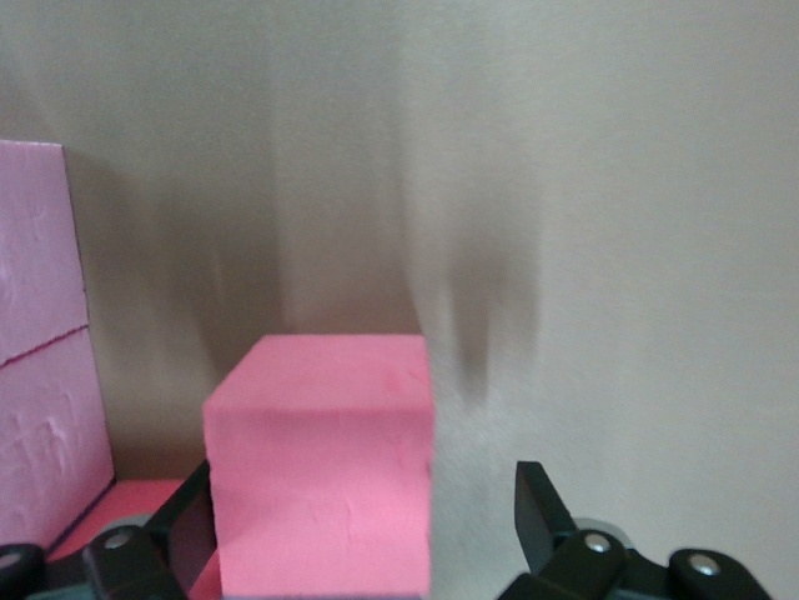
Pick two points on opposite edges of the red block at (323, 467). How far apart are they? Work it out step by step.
True size ~ 5.6 cm
Edges: (210, 467), (430, 467)
Size in the image = 430 - 210 = 220 px
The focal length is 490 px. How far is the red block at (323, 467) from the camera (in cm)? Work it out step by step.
Depth = focal length * true size / size in the image = 490 * 5.6 / 220 = 12.5 cm
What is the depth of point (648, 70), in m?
0.16
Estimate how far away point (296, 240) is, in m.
0.17
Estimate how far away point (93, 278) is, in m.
0.17
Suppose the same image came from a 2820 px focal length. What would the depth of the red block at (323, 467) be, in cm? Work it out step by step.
Depth = focal length * true size / size in the image = 2820 * 5.6 / 220 = 71.8 cm
